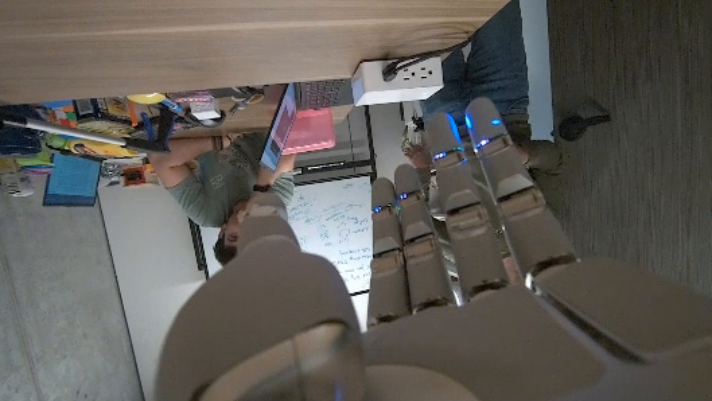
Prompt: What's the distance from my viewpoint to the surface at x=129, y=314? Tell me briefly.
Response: That's 2.05 meters.

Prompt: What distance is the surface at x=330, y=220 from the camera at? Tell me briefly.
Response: Depth: 2.16 meters.

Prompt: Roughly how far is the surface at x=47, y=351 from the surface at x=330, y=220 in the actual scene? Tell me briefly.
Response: Straight line: 1.63 meters.

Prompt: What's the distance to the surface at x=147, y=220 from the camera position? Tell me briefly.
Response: Looks like 2.10 meters.

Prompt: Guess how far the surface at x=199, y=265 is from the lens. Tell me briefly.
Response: It's about 1.94 meters away.

